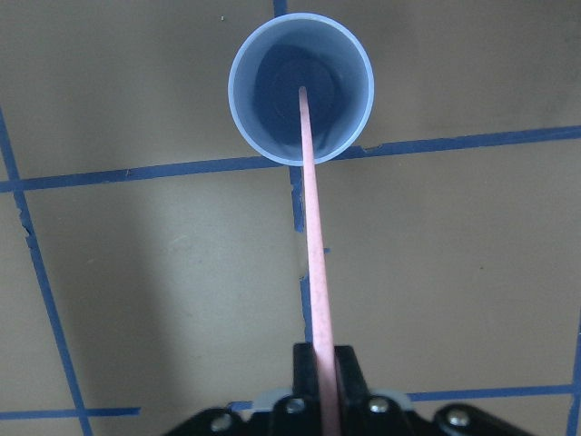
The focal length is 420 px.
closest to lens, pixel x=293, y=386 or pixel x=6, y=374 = pixel x=293, y=386
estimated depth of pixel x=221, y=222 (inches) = 14
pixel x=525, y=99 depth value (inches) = 13
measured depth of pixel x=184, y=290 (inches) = 15
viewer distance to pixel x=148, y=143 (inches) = 14
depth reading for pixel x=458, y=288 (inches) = 15
